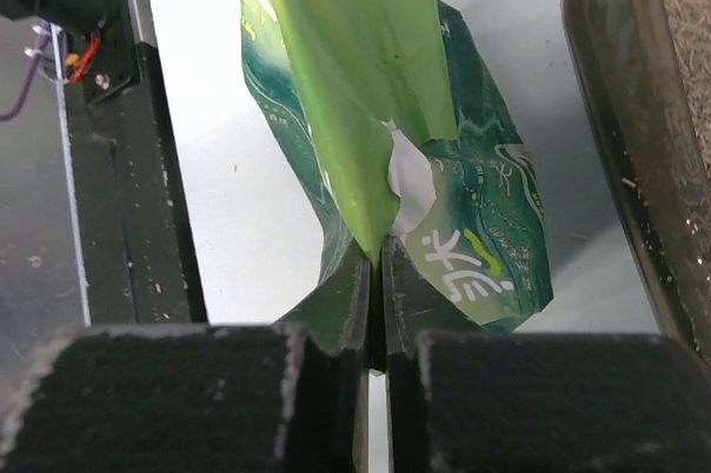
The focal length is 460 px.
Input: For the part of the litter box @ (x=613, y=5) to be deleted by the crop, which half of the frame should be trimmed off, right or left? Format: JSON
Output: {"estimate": "right"}
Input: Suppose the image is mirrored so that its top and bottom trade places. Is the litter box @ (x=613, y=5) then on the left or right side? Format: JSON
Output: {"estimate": "right"}
